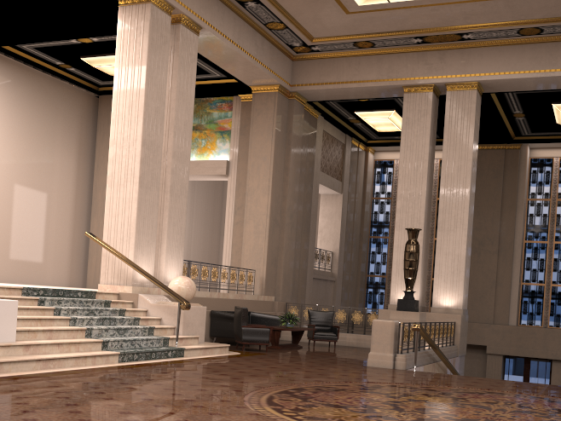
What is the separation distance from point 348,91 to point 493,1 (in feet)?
15.0

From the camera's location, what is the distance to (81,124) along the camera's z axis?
20.9m

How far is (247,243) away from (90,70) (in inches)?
234

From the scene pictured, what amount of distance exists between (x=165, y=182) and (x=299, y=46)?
6.18 metres

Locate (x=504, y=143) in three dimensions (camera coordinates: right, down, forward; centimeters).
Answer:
(699, -206, 2398)

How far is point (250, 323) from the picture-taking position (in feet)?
56.3

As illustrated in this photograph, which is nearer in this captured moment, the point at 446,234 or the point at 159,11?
the point at 159,11

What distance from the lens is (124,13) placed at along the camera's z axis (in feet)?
46.3

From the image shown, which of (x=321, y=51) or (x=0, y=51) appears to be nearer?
(x=0, y=51)

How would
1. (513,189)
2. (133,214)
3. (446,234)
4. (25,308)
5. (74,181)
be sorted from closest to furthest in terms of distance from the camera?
1. (25,308)
2. (133,214)
3. (446,234)
4. (74,181)
5. (513,189)

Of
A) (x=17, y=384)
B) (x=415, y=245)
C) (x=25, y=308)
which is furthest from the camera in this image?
(x=415, y=245)

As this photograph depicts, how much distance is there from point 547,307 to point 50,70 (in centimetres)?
1614

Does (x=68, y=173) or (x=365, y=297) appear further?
(x=365, y=297)

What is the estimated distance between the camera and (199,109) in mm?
20878

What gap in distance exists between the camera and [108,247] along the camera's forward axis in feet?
42.1

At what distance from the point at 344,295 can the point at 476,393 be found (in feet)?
48.1

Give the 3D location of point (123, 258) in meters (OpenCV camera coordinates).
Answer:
(-2.67, 0.82, 12.67)

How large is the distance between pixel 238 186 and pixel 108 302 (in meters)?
7.97

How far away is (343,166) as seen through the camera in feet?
78.9

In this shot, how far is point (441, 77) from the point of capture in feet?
59.4

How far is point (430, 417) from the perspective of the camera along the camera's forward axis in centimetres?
724

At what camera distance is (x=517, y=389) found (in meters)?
10.4

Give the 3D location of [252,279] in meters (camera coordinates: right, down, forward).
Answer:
(-0.68, 1.69, 18.38)
